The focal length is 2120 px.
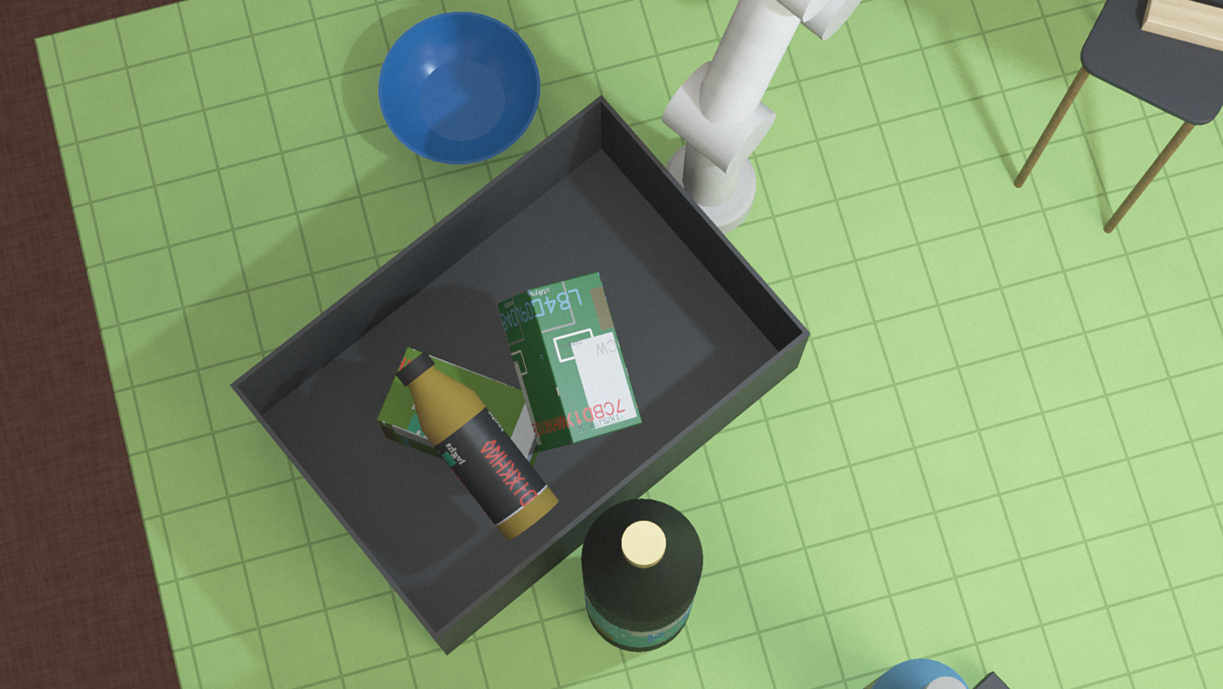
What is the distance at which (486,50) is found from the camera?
6.066 ft

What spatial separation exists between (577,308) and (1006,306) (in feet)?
1.297

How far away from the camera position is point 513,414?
170.3cm

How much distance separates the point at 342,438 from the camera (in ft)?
5.824

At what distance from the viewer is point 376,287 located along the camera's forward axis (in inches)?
67.37

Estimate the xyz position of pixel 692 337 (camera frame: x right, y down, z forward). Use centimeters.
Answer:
(6.9, -0.6, 179.6)

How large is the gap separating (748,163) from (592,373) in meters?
0.269

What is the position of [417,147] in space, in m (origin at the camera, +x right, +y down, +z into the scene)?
(-0.166, -0.169, 1.810)

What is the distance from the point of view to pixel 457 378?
67.33 inches

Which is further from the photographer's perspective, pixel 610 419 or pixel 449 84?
pixel 449 84

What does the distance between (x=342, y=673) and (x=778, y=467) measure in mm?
399

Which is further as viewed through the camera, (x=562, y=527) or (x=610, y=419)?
(x=562, y=527)

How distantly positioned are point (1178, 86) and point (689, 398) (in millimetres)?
490

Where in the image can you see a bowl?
(459,87)

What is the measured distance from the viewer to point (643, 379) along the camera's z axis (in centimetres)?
178.7

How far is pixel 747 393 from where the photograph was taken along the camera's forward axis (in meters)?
1.704

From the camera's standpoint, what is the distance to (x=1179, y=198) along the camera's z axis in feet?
5.998
